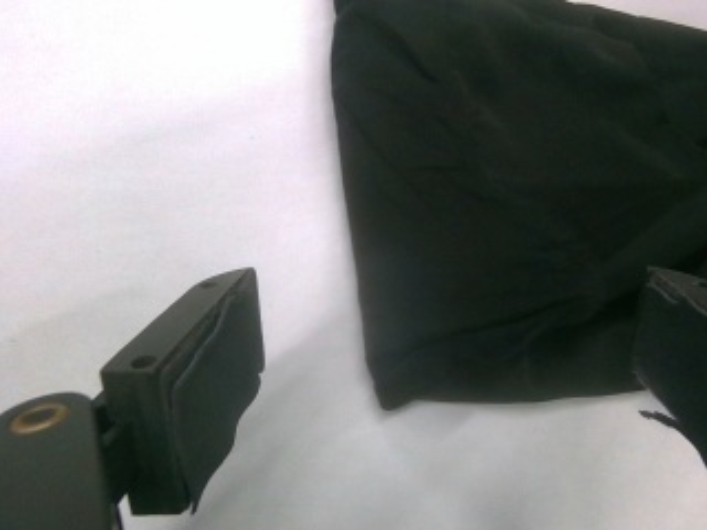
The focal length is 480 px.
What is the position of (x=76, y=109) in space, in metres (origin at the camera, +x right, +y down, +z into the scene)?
(-0.087, -0.049, 0.158)

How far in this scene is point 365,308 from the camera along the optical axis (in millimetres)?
144

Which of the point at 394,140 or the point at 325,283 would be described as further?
the point at 394,140

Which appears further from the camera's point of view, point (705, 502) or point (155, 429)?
point (705, 502)

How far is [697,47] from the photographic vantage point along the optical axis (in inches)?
9.15

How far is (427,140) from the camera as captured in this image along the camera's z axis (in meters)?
0.173

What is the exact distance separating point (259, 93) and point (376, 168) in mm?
53

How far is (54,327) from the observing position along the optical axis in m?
0.126

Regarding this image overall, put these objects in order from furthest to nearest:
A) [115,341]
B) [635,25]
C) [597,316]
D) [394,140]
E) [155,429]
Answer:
[635,25]
[394,140]
[597,316]
[115,341]
[155,429]

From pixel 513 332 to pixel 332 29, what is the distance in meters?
0.146

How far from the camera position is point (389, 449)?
126 mm

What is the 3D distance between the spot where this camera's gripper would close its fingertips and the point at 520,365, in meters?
0.043

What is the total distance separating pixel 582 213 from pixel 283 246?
11.0 cm

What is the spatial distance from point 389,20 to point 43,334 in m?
0.160

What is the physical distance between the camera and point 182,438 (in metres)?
0.068

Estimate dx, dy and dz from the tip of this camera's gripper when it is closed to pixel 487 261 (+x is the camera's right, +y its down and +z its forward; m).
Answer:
(0.023, -0.008, 0.043)

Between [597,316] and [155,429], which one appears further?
[597,316]

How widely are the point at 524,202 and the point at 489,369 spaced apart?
0.218 feet

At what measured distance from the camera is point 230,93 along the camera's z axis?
0.174 metres

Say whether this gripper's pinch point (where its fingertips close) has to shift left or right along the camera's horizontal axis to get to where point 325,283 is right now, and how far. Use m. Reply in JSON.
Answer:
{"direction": "left", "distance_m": 0.029}

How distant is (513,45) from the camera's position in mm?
199

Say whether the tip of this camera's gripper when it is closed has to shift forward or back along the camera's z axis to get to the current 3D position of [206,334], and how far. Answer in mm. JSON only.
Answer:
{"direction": "back", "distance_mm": 35}

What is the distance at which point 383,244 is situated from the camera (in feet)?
0.494

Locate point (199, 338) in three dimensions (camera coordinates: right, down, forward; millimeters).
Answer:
(-23, 11, 75)

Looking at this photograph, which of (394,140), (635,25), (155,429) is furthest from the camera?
(635,25)

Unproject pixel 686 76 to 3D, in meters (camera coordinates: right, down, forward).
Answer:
(0.167, -0.095, 0.224)

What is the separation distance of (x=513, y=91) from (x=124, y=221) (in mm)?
154
